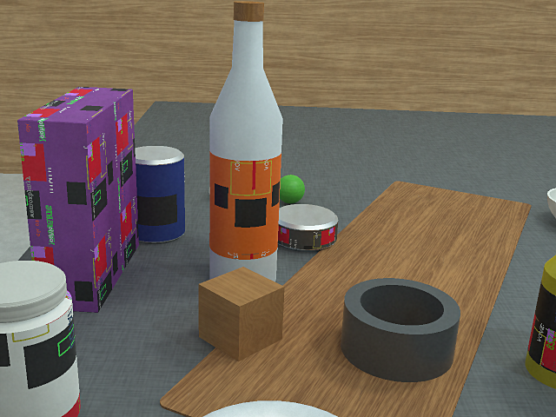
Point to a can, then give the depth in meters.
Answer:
(160,194), 0.806 meters

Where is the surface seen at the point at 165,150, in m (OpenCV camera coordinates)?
(-0.142, -0.073, 0.835)

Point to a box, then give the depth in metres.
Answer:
(82,188), 0.622 metres

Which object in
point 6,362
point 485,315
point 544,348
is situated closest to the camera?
point 6,362

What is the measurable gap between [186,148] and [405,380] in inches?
30.80

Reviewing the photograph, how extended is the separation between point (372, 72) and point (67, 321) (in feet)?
10.867

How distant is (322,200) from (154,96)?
273.7 centimetres

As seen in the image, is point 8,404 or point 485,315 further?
point 485,315

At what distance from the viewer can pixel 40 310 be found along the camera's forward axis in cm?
45.3

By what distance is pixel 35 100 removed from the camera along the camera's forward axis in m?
3.540

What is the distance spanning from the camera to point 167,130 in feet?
4.497

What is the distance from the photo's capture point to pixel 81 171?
616 mm

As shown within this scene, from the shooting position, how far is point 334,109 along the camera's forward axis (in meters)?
1.626

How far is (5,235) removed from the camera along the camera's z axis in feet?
9.438

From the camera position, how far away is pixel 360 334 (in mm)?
580

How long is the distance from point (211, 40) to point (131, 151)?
2.854m

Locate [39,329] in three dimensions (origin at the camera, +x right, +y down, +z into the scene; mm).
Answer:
(-163, 83, 453)

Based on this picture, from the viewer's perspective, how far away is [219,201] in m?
0.693

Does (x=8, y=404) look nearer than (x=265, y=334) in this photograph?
Yes
